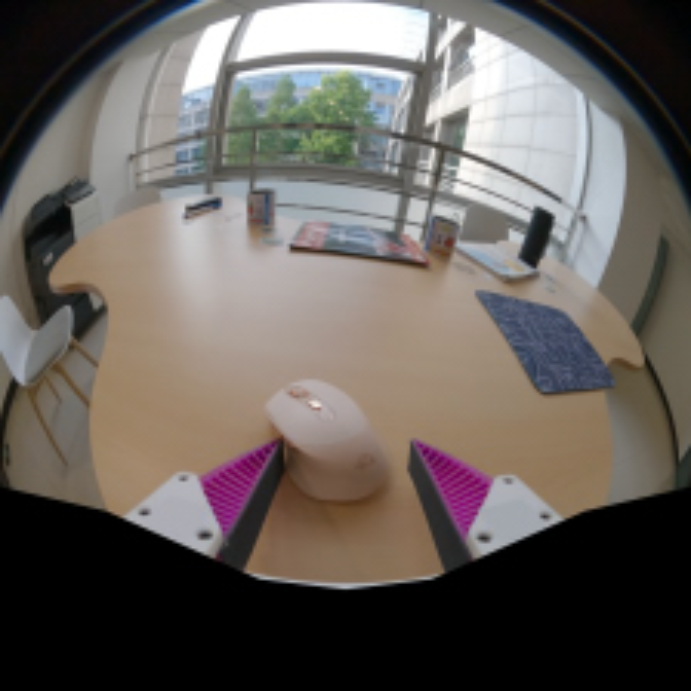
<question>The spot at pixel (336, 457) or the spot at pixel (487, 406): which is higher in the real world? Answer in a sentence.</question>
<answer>Of the spot at pixel (336, 457) and the spot at pixel (487, 406), the spot at pixel (336, 457) is higher.</answer>
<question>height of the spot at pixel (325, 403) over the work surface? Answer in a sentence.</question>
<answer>The spot at pixel (325, 403) is 0.042 m above the work surface.</answer>
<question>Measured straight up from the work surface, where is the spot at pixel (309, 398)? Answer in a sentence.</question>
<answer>Relative to the work surface, the height of the spot at pixel (309, 398) is 0.040 m.</answer>
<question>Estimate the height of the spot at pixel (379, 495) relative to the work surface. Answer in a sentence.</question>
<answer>Measured up from the work surface, the spot at pixel (379, 495) is at 0.000 m.</answer>
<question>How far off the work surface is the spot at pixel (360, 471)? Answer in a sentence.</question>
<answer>Relative to the work surface, the height of the spot at pixel (360, 471) is 0.028 m.</answer>
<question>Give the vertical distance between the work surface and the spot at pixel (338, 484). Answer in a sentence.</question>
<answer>Measured up from the work surface, the spot at pixel (338, 484) is at 0.022 m.</answer>
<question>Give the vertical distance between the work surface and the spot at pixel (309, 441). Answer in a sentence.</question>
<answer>The spot at pixel (309, 441) is 0.043 m above the work surface.</answer>
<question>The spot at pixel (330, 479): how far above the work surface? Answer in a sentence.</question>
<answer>Measured up from the work surface, the spot at pixel (330, 479) is at 0.025 m.</answer>
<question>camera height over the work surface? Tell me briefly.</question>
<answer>The lens's height over the work surface is 0.201 m.</answer>
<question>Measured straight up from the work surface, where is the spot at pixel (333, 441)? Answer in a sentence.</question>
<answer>The spot at pixel (333, 441) is 0.043 m above the work surface.</answer>
